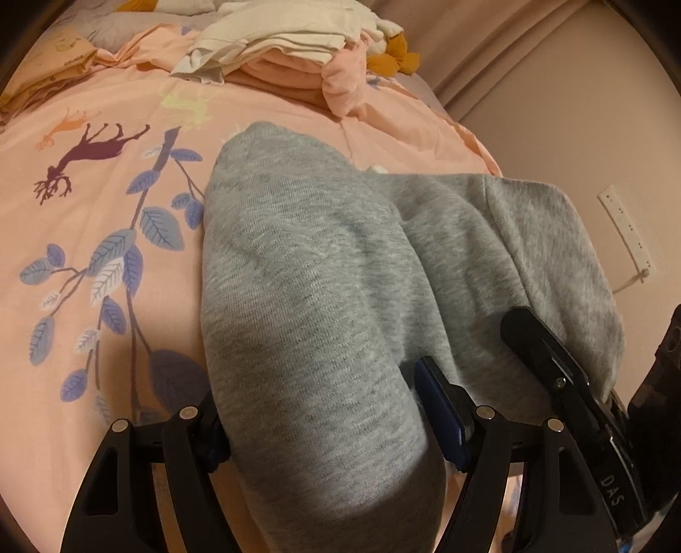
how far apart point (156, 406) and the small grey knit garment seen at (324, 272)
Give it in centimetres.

Approximately 10.4 cm.

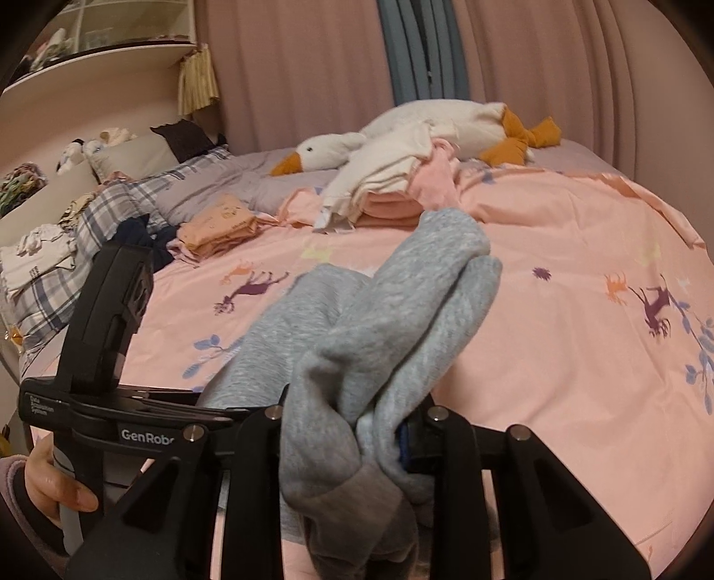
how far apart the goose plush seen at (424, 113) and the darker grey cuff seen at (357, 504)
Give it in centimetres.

Approximately 84.4 cm.

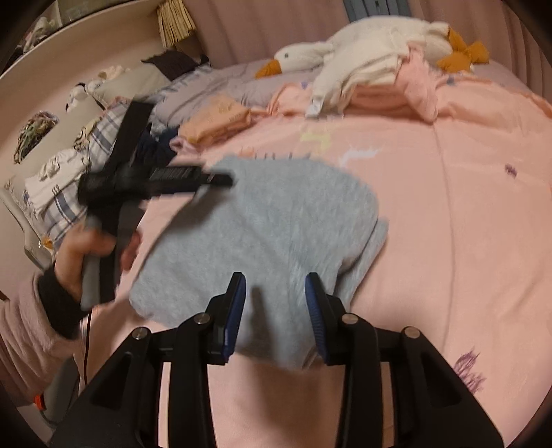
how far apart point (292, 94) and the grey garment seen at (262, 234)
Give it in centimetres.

Approximately 44.6 cm.

